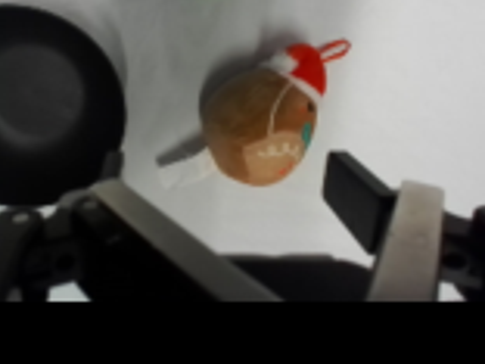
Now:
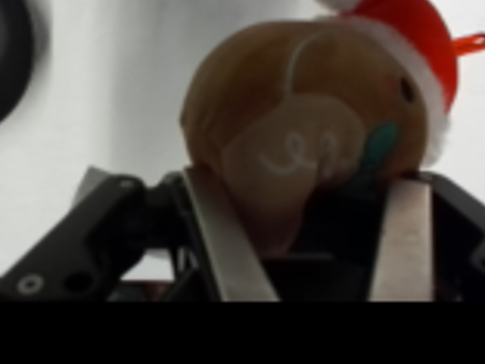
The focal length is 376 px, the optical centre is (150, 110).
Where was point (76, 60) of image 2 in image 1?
[148, 114]
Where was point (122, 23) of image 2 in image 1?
[191, 79]
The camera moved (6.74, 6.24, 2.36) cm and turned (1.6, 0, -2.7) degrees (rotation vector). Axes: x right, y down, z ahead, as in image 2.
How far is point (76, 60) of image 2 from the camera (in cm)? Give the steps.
Match in image 1: (148, 114)
Lens distortion: small
Without the rotation = (148, 114) rotated by (-1.6, 0, 2.7) degrees = (148, 124)
Disparity in x = 148 - 76 = 72 px
Pixels from centre = 148 - 150 = -2 px
Depth = (focal length × move right - pixels from centre × move ahead) / disparity = (376 × 6.74 - (-2) × 2.36) / 72 = (2534.24 - (-4.72)) / 72 = 2538.96 / 72 = 35.3 cm
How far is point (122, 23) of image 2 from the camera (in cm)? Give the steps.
Match in image 1: (191, 79)
Lens distortion: small
Without the rotation = (191, 79) rotated by (-1.6, 0, 2.7) degrees = (192, 92)
Disparity in x = 192 - 122 = 70 px
Pixels from centre = 192 - 150 = 42 px
Depth = (focal length × move right - pixels from centre × move ahead) / disparity = (376 × 6.74 - 42 × 2.36) / 70 = (2534.24 - 99.12) / 70 = 2435.12 / 70 = 34.8 cm
